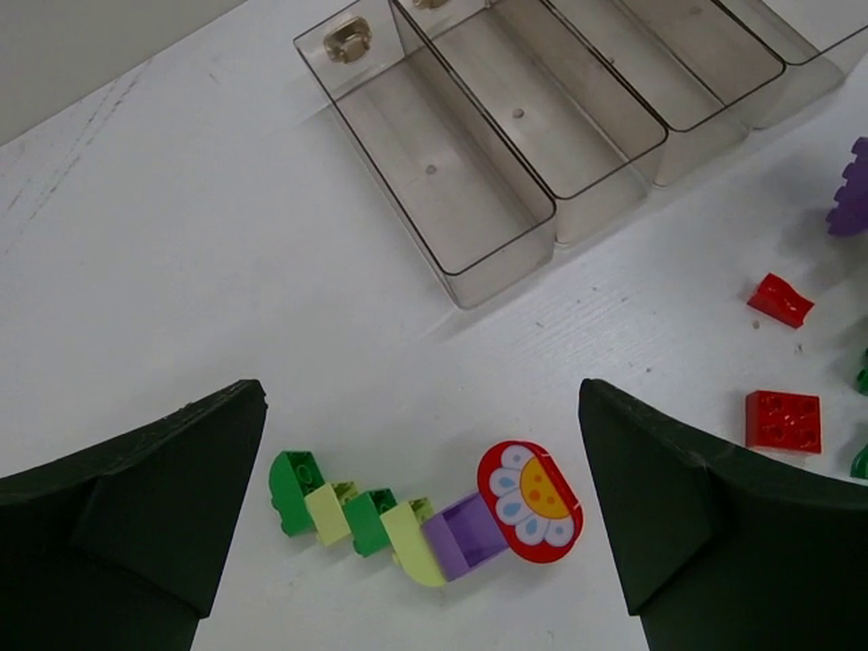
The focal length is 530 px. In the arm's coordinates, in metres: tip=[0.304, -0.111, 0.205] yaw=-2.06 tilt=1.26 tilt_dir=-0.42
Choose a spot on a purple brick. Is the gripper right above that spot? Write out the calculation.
Purple brick: pixel (465, 539)
Spot straight below the gripper: (481, 455)
Error right in the picture ≈ -0.009 m
Error up in the picture ≈ -0.041 m
Picture right, in the arm's axes = (cos(yaw), sin(yaw)) = (cos(-2.06), sin(-2.06)) = (-0.470, -0.883)
Picture up, in the arm's axes = (-sin(yaw), cos(yaw)) = (0.883, -0.470)
Move = error right × picture right + error up × picture up = -0.009 × (-0.470, -0.883) + (-0.041) × (0.883, -0.470) = (-0.032, 0.027) m
Target = tip + move = (0.304, -0.111) + (-0.032, 0.027) = (0.272, -0.084) m
Distance to move = √((-0.032)² + 0.027²) = 0.042 m
Lined up (within 0.02 m)? 0.042 ≥ 0.02, so no
